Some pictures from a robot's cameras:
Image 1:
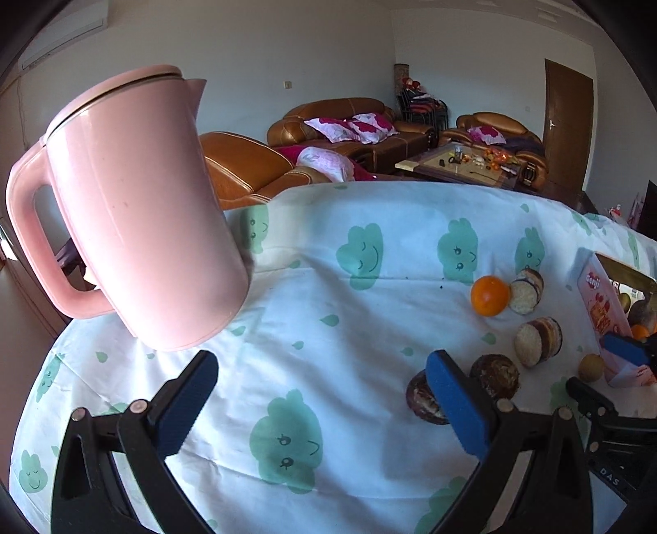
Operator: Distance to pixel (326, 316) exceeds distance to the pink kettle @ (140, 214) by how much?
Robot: 67 millimetres
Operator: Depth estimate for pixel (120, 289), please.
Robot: 146 millimetres
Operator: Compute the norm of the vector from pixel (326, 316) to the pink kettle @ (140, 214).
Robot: 152 millimetres
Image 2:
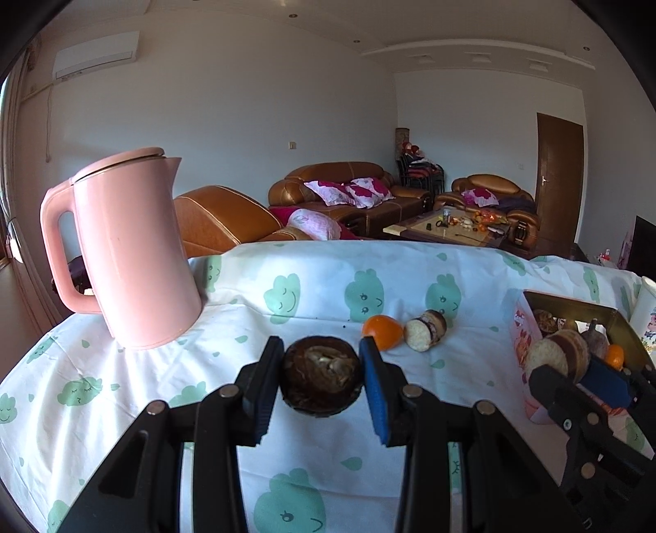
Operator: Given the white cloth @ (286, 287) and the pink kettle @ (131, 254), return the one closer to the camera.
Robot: the pink kettle
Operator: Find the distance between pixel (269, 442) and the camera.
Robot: 147 millimetres
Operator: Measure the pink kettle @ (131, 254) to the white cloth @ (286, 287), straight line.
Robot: 182 millimetres
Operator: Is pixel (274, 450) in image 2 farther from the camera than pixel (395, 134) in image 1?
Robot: no
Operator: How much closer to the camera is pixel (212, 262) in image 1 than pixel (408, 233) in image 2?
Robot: 1382 millimetres
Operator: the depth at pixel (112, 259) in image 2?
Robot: 189 millimetres
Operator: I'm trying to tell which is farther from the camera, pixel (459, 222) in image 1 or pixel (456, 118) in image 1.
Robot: pixel (456, 118) in image 1
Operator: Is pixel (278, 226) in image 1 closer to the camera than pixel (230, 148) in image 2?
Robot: yes
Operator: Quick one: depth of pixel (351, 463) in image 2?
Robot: 131 millimetres
